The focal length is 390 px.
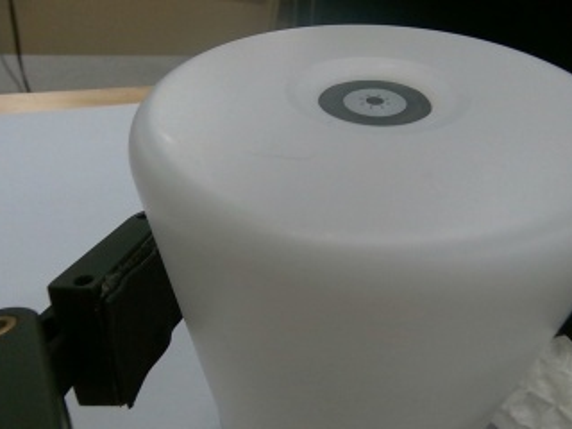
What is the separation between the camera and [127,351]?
0.07 metres

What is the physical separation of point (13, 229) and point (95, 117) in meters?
0.16

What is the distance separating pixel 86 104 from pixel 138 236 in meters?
0.37

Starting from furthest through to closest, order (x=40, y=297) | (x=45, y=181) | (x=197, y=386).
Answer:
(x=45, y=181), (x=40, y=297), (x=197, y=386)

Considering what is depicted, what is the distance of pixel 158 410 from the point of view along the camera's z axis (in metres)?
0.16

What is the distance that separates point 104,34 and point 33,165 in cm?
138.0

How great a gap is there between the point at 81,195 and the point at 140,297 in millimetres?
217

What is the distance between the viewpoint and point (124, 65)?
5.009 feet

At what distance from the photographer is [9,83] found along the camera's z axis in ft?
4.47

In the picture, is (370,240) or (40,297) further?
(40,297)

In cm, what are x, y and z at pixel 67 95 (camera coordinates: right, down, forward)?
(-21.7, -11.9, 40.3)

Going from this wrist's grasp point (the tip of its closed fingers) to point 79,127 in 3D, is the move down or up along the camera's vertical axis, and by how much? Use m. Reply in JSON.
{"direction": "up", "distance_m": 0.074}

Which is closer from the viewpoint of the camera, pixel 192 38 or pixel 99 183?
pixel 99 183

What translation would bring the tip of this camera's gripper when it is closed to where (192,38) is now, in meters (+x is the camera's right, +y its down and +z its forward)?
(-0.399, -0.723, 1.506)

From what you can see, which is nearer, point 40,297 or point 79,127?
point 40,297

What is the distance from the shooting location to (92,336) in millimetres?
70

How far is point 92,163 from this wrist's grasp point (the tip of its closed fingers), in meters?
0.25

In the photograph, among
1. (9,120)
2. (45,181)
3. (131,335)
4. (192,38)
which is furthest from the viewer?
(192,38)

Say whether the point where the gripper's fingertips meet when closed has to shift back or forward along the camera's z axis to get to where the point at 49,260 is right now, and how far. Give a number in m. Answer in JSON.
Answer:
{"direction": "forward", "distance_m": 0.106}

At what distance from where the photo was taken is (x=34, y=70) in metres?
1.38

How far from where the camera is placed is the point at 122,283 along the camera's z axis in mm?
72

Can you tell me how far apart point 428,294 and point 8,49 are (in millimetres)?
1638

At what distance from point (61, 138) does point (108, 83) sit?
1.39m

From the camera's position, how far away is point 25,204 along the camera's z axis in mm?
248

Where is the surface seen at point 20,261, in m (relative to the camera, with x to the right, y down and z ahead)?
(-0.138, 0.025, 0.212)

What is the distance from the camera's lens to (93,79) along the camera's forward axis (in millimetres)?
1495

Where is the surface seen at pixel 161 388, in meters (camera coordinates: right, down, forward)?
(-0.052, 0.074, 0.168)
